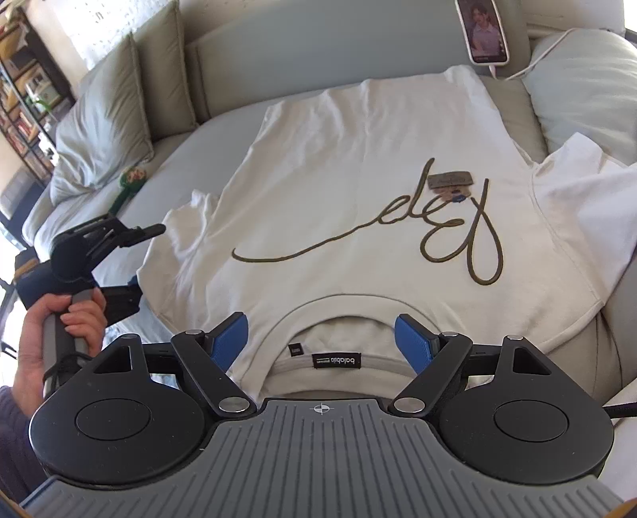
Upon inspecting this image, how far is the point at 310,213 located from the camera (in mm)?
310

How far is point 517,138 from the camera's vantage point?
311 millimetres

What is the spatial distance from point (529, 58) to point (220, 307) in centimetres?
65.7

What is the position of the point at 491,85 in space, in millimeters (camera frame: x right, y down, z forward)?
(293, -296, 400)

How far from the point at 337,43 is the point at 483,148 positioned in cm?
43.4

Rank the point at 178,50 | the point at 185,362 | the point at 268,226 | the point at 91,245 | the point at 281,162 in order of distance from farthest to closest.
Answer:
the point at 178,50, the point at 281,162, the point at 268,226, the point at 91,245, the point at 185,362

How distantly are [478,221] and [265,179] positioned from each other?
275 millimetres

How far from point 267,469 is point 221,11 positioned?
1009mm

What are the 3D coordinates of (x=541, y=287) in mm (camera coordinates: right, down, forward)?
(157, 25, 173)

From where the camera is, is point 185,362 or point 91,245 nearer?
point 185,362

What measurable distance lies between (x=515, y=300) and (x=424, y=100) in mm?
367

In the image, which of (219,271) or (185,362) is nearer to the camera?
(185,362)

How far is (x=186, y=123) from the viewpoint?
749mm

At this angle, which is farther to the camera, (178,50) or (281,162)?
(178,50)

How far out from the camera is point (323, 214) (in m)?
0.302

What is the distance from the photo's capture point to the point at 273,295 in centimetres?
24.2

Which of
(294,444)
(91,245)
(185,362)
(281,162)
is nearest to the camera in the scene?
(294,444)

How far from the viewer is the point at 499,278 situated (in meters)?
0.189

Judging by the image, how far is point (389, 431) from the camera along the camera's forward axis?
0.049 meters

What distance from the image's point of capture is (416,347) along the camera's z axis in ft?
0.342

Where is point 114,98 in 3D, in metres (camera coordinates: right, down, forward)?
(-0.627, -0.462, 0.625)

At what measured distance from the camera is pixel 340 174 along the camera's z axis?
34.7 centimetres

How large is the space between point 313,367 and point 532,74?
1.874ft
